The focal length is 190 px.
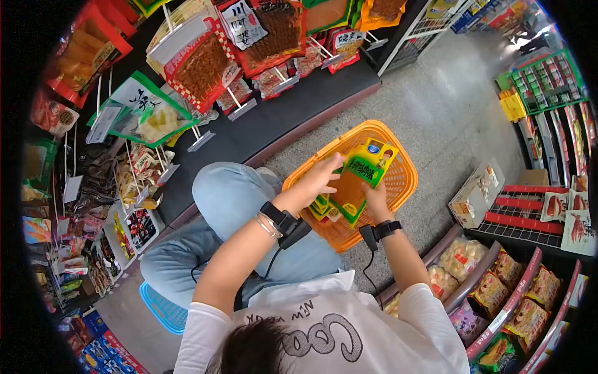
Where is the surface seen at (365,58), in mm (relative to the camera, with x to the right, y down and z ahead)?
(302, -612, 722)

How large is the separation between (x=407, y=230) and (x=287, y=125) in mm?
787

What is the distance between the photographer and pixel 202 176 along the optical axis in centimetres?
38.1

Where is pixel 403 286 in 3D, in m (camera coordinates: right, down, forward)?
(0.241, 0.237, 0.360)

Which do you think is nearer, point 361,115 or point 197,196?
point 197,196

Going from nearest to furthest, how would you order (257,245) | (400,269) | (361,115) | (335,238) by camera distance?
(257,245), (400,269), (335,238), (361,115)

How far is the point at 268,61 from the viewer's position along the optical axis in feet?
1.290

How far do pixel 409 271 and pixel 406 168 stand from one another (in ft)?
1.280

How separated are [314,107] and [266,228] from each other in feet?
2.140

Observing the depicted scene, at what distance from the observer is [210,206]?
0.378 metres

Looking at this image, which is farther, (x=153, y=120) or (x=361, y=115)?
(x=361, y=115)

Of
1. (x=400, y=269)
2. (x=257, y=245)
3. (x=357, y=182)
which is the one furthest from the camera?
(x=357, y=182)

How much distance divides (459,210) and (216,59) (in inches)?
45.34

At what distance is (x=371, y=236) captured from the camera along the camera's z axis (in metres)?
0.442

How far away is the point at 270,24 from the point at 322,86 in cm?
50.6

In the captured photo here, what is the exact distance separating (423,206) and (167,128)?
3.689 feet

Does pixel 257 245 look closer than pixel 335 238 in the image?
Yes

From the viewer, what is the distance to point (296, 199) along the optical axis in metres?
0.333

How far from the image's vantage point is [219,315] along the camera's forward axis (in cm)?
22.4

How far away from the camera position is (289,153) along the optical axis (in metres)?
0.855

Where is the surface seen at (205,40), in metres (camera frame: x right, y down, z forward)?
(-0.199, -0.297, 0.274)

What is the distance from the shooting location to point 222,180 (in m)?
0.383

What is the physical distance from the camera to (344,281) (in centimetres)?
39.9
